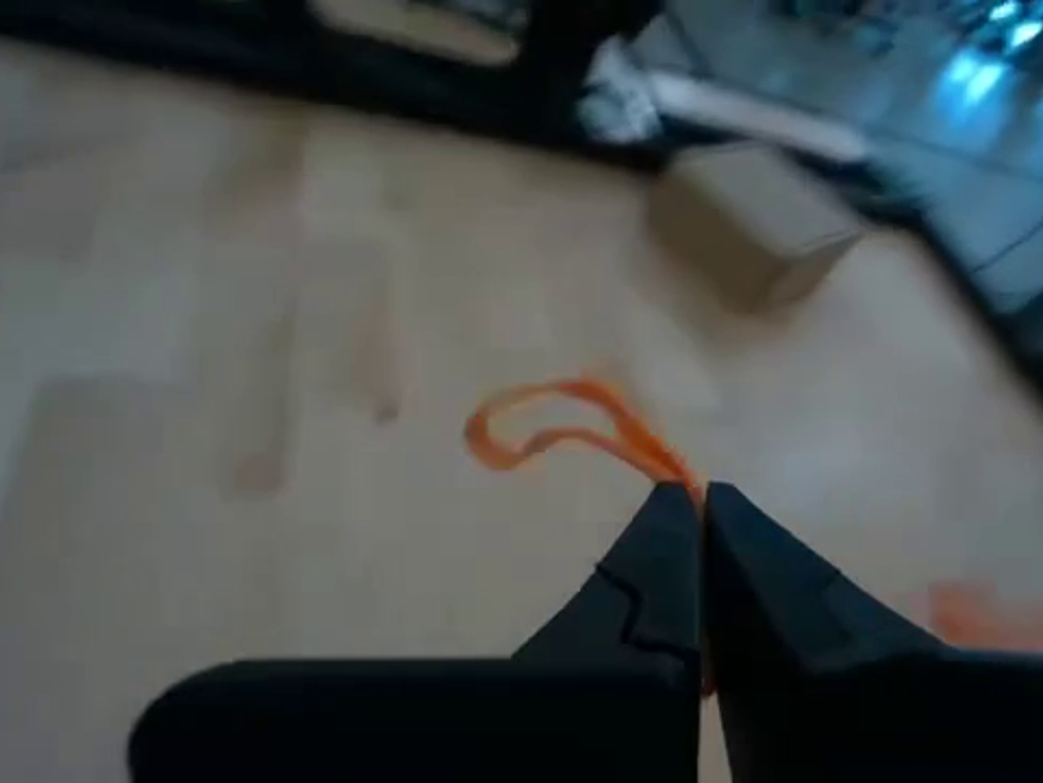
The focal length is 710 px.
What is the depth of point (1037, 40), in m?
3.688
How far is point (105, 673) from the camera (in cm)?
20.9
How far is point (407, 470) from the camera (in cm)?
29.3
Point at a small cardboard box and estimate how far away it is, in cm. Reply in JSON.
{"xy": [752, 220], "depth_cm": 44.0}
